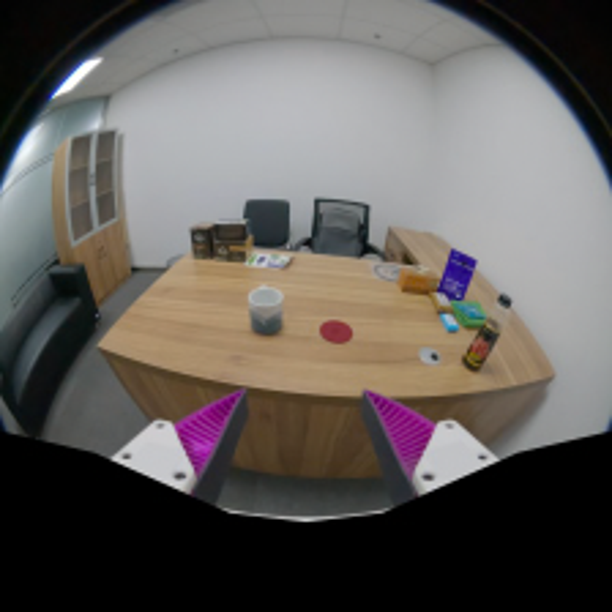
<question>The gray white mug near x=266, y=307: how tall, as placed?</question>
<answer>3.7 inches</answer>
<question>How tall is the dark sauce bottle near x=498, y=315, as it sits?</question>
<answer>8.6 inches</answer>
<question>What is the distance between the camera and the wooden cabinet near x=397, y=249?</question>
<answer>59.7 inches</answer>
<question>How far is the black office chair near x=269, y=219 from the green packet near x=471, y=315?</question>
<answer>63.1 inches</answer>
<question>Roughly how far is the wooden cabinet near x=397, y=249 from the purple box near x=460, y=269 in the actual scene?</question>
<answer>30.2 inches</answer>
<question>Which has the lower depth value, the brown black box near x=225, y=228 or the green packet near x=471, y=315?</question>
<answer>the green packet</answer>
